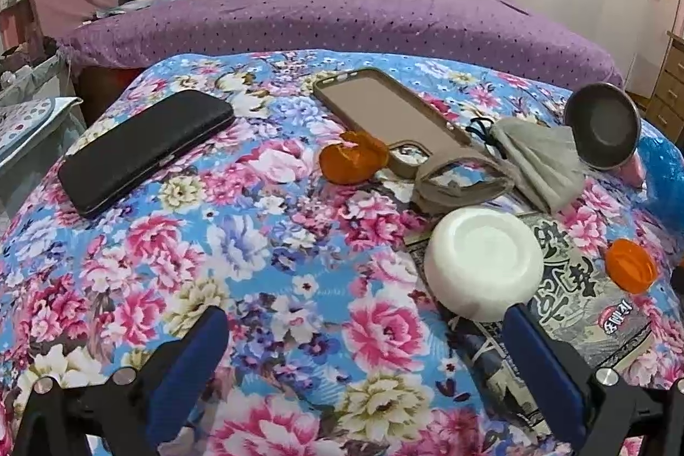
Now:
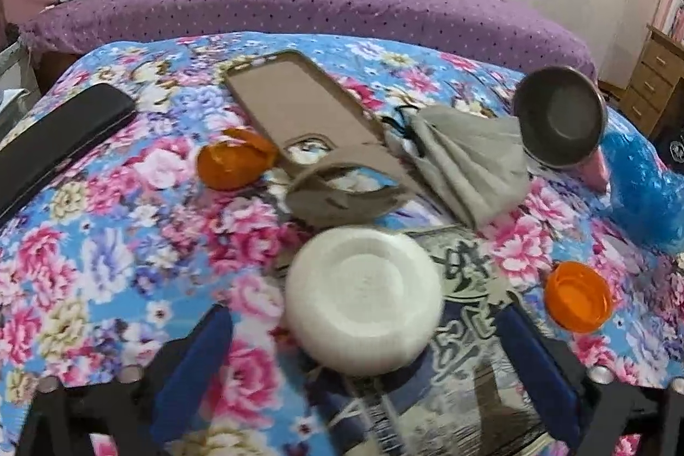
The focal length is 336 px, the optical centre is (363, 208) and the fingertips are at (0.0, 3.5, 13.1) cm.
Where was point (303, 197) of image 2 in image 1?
[424, 188]
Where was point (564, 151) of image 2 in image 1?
[607, 155]
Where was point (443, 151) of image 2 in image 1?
[520, 154]
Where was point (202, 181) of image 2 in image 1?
[323, 177]
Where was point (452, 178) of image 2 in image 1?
[530, 175]
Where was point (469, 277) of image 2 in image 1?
[554, 247]
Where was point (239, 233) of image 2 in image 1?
[367, 218]
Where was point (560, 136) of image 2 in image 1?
[601, 143]
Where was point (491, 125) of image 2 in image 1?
[551, 133]
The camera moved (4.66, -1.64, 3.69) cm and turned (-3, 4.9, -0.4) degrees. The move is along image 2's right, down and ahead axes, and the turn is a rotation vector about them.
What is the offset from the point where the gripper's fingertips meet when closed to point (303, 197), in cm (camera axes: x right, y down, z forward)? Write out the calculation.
In image 1: (424, 188)
Lens distortion: small
Without the rotation = (424, 188) rotated by (3, -4.9, 0.4) degrees = (395, 171)
Shift in x = 395 - 303 = 92 px
Pixels from centre = 395 - 363 = 32 px
Depth = (focal length * move right - pixels from centre * move ahead) / shift = (336 * 4.66 - 32 * 3.69) / 92 = (1565.76 - 118.08) / 92 = 1447.68 / 92 = 15.7 cm
Right of the camera = (x - centre x) * depth / focal length = (303 - 363) * 15.7 / 336 = -2.8 cm
Down from the camera = (y - centre y) * depth / focal length = (197 - 208) * 15.7 / 336 = -0.5 cm
From the fingertips = (right, down, depth) - fingertips = (-2.8, -0.5, 15.7) - (0.0, 3.5, 13.1) = (-2.8, -4.0, 2.6) cm
Would the fingertips close on that exact spot? no
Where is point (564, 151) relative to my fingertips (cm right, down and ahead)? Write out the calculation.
In image 1: (607, 155)
Lens distortion: too large to triangulate
Depth by eye ≈ 22.8 cm
Right of the camera ≈ 15.9 cm
Down from the camera ≈ -4.5 cm
From the fingertips = (right, down, depth) - fingertips = (15.9, -4.5, 22.8) - (0.0, 3.5, 13.1) = (15.9, -8.0, 9.7) cm
Would the fingertips close on that exact spot? no
